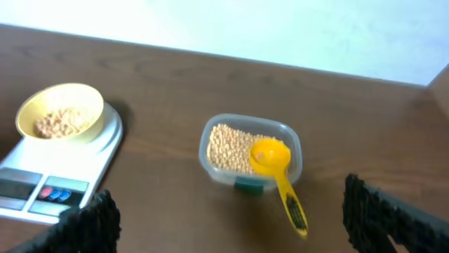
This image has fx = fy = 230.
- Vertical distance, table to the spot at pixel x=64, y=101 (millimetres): 64
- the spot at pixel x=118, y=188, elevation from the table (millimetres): 0
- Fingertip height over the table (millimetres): 268
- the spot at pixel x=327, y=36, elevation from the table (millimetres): 101
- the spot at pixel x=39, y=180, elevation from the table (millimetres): 20
